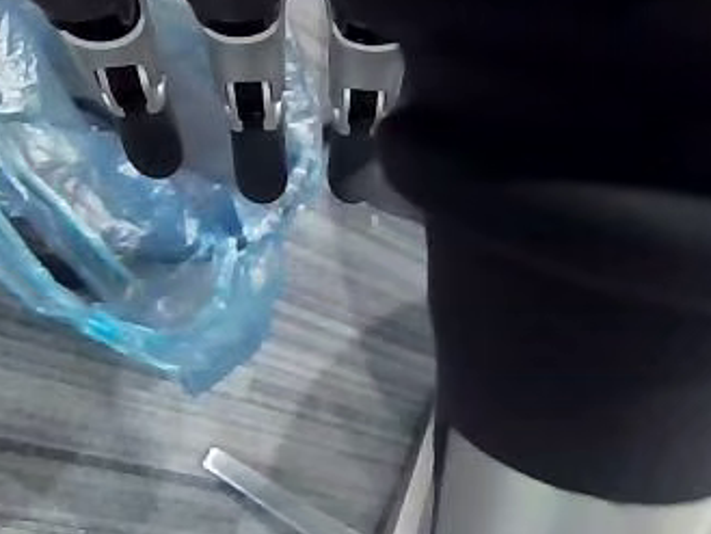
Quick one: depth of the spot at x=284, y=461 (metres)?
0.671
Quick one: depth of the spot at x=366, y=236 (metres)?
0.759
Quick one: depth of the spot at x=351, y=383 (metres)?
0.724
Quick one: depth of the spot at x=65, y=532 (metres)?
0.563
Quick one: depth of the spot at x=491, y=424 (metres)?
0.062
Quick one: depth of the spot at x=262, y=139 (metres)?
0.175
